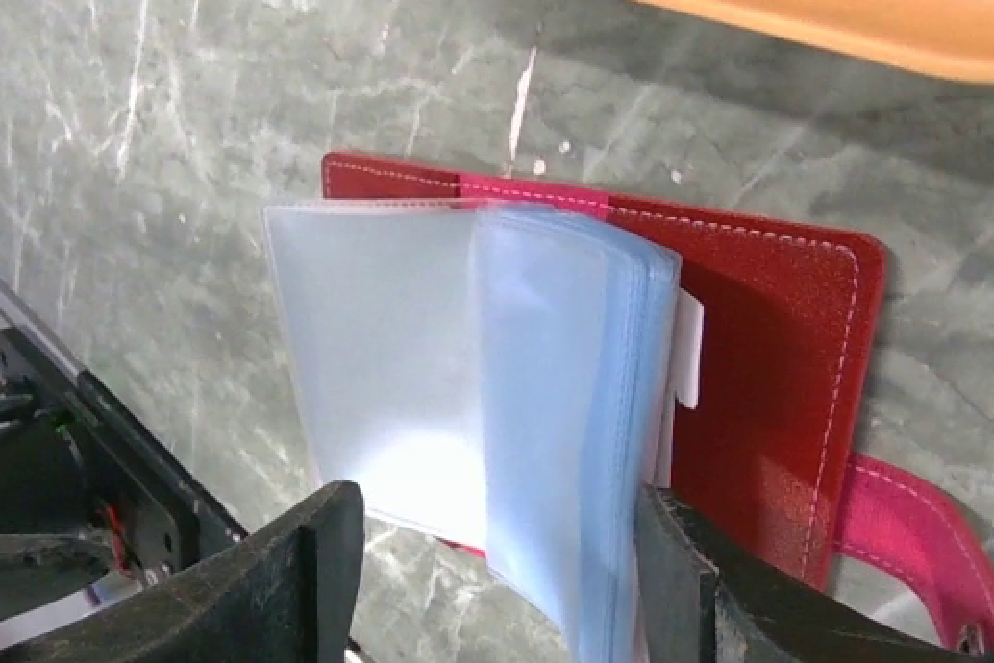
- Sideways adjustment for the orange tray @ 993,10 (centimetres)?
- 7.2 centimetres to the right.
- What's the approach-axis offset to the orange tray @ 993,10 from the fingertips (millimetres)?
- About 37 millimetres.
